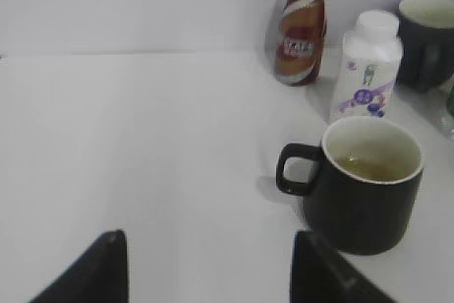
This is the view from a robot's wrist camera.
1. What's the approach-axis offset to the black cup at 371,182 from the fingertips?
It's 230 millimetres.
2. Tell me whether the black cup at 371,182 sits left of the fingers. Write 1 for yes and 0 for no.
0
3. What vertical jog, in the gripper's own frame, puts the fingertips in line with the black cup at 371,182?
The gripper should go 92 millimetres down.
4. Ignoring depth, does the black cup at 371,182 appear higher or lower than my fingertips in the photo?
In the photo, the black cup at 371,182 appears higher than the fingertips.
